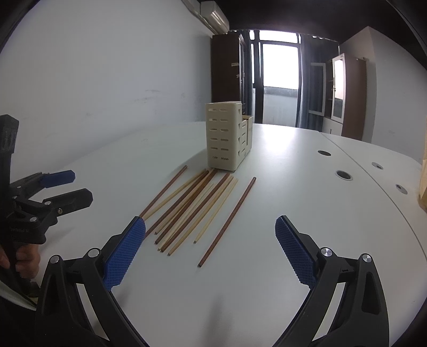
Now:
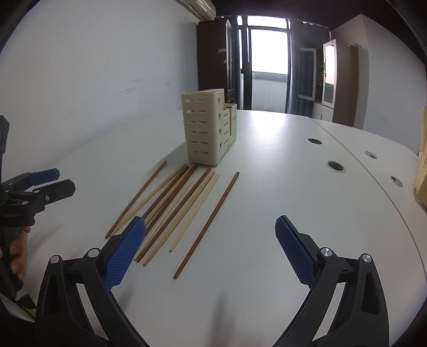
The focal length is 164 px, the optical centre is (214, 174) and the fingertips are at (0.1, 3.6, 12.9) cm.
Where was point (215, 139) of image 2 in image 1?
[235, 146]
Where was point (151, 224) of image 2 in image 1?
[175, 219]
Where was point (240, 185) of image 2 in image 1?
[257, 189]
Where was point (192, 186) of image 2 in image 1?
[212, 188]
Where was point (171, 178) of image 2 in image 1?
[192, 181]
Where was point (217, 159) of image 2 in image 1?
[235, 165]
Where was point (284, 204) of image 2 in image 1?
[295, 209]
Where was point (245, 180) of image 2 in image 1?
[260, 185]
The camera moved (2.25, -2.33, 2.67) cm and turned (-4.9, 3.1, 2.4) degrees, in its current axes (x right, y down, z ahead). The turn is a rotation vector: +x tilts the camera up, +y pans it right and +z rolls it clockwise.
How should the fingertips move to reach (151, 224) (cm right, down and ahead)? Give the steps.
In image 1: (175, 219)
Lens distortion: too large to triangulate
Estimated depth ≈ 23.7 cm
Right of the camera ≈ -9.9 cm
Down from the camera ≈ 7.9 cm
From the fingertips = (right, down, depth) − fingertips = (-9.9, 7.9, 23.7) − (0.1, 3.6, 12.9) = (-10.0, 4.3, 10.8) cm
Between the fingers? no
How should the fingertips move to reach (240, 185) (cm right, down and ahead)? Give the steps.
In image 1: (257, 189)
Lens distortion: too large to triangulate
Estimated depth ≈ 32.1 cm
Right of the camera = (x − centre x) × depth / focal length = (240 − 214) × 32.1 / 164 = 5.1 cm
Down from the camera = (y − centre y) × depth / focal length = (185 − 174) × 32.1 / 164 = 2.2 cm
From the fingertips = (right, down, depth) − fingertips = (5.1, 2.2, 32.1) − (0.1, 3.6, 12.9) = (5.0, -1.4, 19.2) cm
Between the fingers? no
